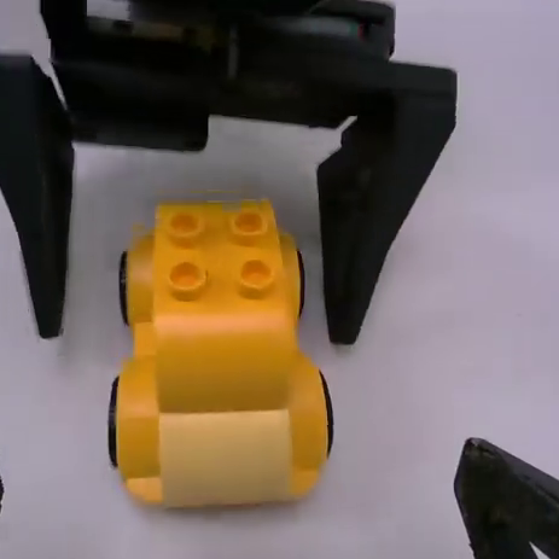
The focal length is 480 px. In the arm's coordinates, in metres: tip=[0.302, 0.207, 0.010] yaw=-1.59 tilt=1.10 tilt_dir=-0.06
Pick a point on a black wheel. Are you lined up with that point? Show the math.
Black wheel: at (114, 429)
Spot straight below the gripper: (219, 505)
Error right in the picture ~ -0.027 m
Error up in the picture ~ 0.016 m
Picture right, in the arm's axes = (cos(yaw), sin(yaw)) = (cos(-1.59), sin(-1.59)) = (-0.019, -1.000)
Picture up, in the arm's axes = (-sin(yaw), cos(yaw)) = (1.000, -0.019)
Move = error right * picture right + error up * picture up = -0.027 * (-0.019, -1.000) + 0.016 * (1.000, -0.019) = (0.017, 0.027) m
Goal = tip + move = (0.302, 0.207) + (0.017, 0.027) = (0.319, 0.234) m
Length of the move = sqrt(0.017**2 + 0.027**2) = 0.032 m
Lined up (within 0.02 m)? 0.032 >= 0.02, so no
